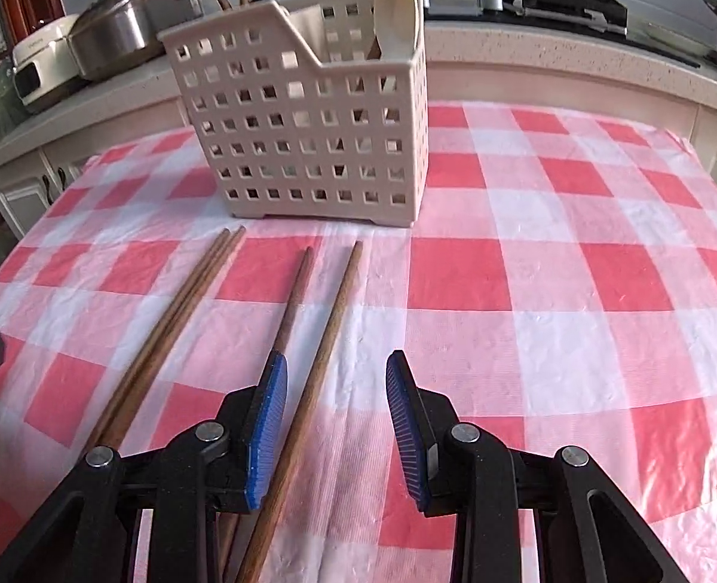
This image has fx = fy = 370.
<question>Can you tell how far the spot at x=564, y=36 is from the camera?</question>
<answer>About 29.8cm.</answer>
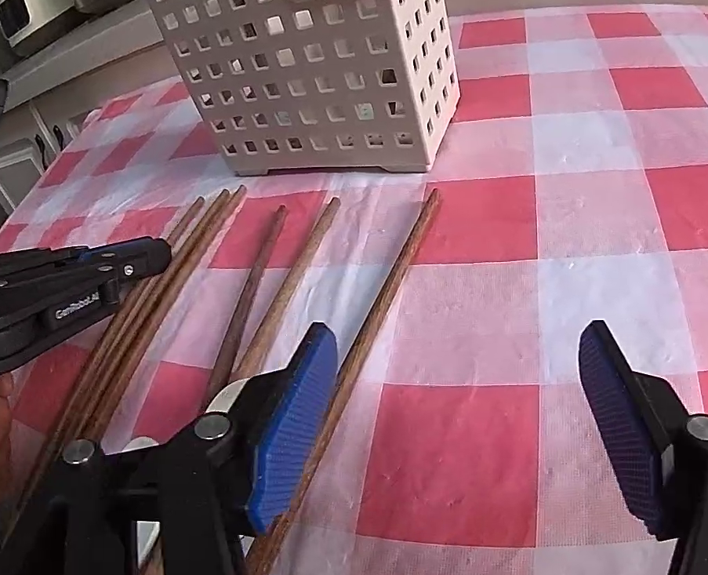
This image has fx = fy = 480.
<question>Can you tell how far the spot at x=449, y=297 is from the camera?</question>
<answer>About 19.5cm.</answer>
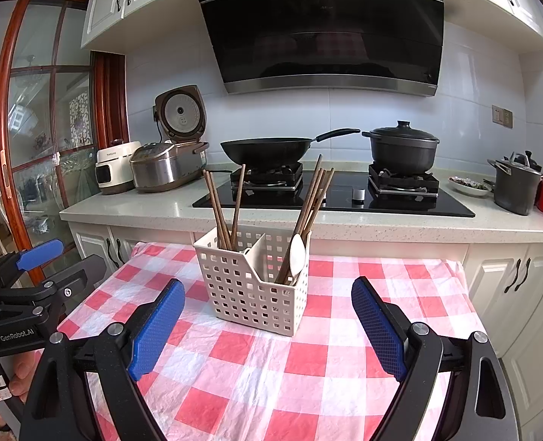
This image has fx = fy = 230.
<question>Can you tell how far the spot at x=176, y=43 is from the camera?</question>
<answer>About 90.5cm.</answer>
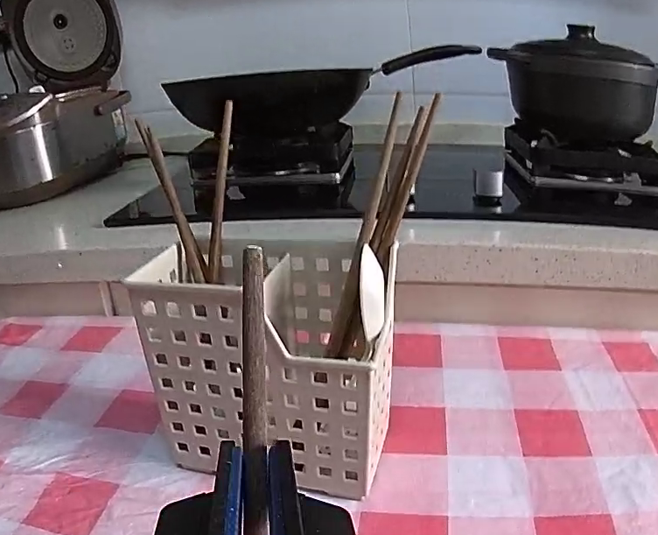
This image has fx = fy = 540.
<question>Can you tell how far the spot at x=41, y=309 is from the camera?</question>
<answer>About 60.1cm.</answer>
